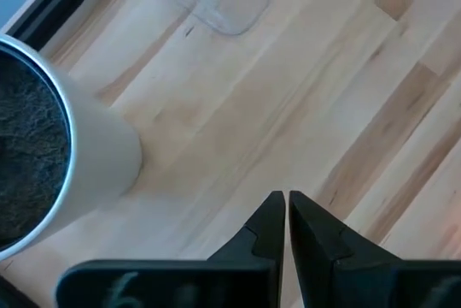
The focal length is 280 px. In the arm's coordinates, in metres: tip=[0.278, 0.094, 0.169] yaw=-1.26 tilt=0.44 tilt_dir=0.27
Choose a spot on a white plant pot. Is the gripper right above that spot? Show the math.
White plant pot: at (40, 155)
Going straight down, the gripper lands at: (270, 190)
Gap right in the picture ≈ -0.147 m
Gap up in the picture ≈ 0.026 m
Picture right, in the arm's axes = (cos(yaw), sin(yaw)) = (cos(-1.26), sin(-1.26)) = (0.306, -0.952)
Picture up, in the arm's axes = (-sin(yaw), cos(yaw)) = (0.952, 0.306)
Move = gap right × picture right + gap up × picture up = -0.147 × (0.306, -0.952) + 0.026 × (0.952, 0.306) = (-0.020, 0.148) m
New position = tip + move = (0.278, 0.094) + (-0.020, 0.148) = (0.258, 0.242) m
Length of the move = √((-0.020)² + 0.148²) = 0.149 m
Lined up (within 0.02 m)? 0.149 ≥ 0.02, so no
